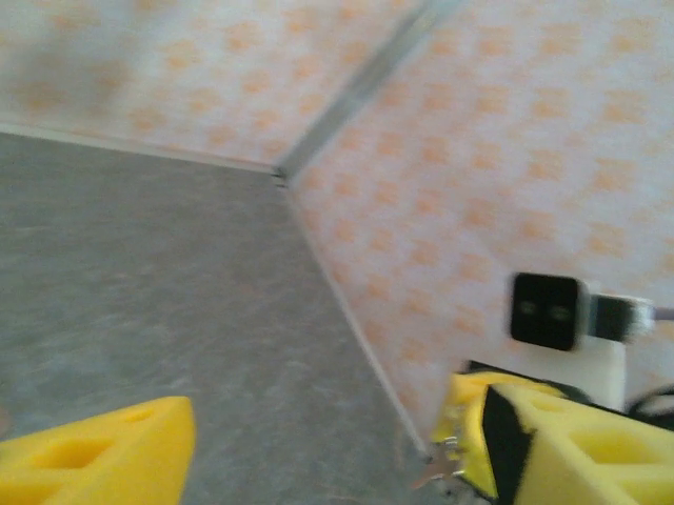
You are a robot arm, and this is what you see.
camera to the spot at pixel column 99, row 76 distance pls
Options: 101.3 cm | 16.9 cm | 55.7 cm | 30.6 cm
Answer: 55.7 cm
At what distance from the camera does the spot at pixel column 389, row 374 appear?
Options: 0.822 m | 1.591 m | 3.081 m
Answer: 0.822 m
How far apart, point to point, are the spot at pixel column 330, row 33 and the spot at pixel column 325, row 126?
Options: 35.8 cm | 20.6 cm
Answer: 20.6 cm
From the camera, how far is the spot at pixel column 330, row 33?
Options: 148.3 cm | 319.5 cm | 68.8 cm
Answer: 68.8 cm
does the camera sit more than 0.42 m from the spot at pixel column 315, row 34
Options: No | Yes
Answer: Yes
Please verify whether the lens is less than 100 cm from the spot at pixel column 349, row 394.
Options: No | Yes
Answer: Yes
